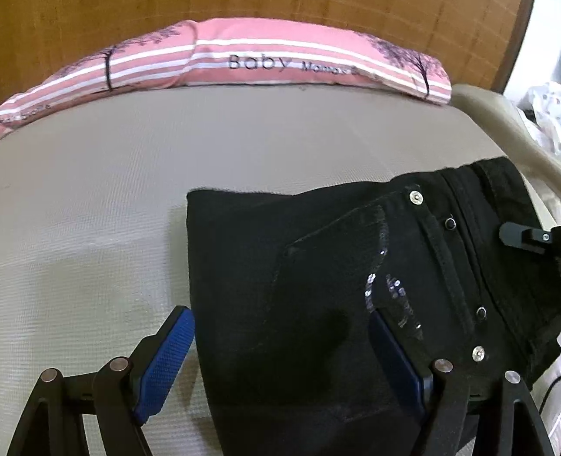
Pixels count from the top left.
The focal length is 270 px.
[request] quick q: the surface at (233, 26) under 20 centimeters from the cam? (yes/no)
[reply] No
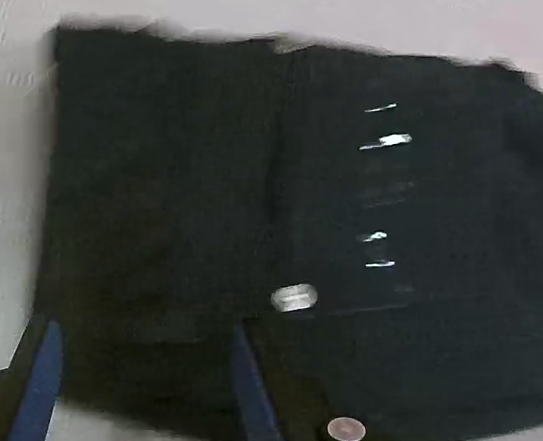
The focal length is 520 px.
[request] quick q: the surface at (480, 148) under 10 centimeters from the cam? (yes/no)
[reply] No
